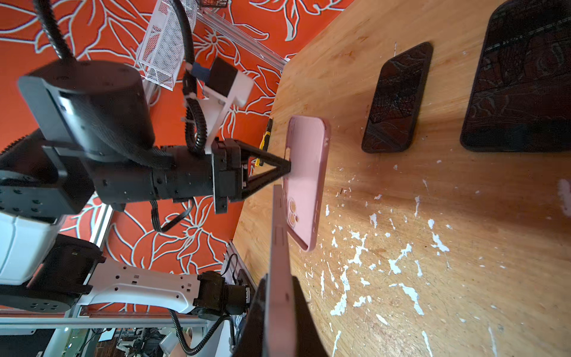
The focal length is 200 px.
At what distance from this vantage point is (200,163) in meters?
0.215

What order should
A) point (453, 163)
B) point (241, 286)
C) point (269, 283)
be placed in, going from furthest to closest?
point (241, 286) > point (453, 163) > point (269, 283)

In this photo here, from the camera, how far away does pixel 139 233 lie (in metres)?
0.689

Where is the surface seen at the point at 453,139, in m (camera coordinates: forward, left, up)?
(0.221, -0.193, 0.034)

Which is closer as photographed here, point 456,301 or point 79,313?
point 456,301

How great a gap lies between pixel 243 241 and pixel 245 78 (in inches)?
22.43

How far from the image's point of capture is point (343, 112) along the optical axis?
406mm

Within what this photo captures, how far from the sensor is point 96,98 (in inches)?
5.50

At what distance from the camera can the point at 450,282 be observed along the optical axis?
0.190m

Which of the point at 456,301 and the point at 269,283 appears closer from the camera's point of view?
the point at 269,283

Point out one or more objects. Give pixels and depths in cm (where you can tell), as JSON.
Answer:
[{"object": "case", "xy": [306, 173], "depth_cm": 23.8}, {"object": "phone", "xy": [279, 247]}]

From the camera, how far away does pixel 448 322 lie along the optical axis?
18.3cm

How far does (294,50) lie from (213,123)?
2.287ft

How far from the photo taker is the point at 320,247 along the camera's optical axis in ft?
1.156

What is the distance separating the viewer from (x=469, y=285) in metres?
0.178

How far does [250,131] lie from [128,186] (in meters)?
0.668

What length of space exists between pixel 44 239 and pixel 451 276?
0.434 meters

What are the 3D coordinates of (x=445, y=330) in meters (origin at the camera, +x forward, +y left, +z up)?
(0.182, -0.152, -0.135)
